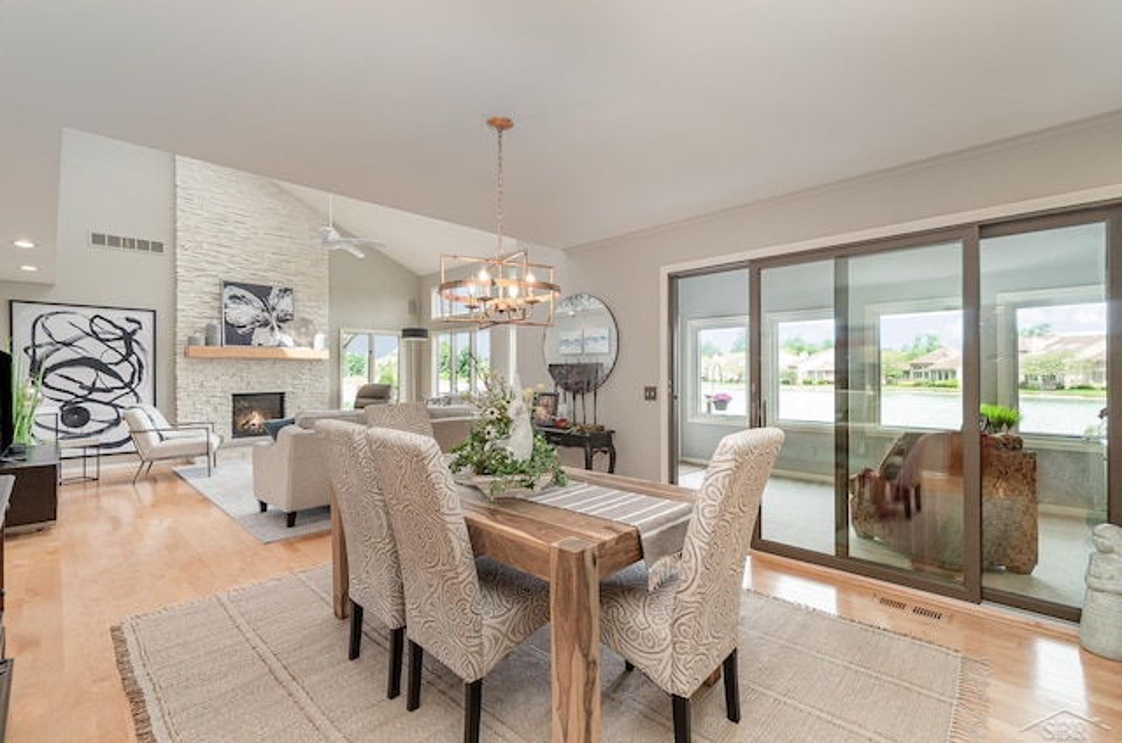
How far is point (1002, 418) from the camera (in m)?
2.805
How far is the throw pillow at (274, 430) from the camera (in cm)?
444.9
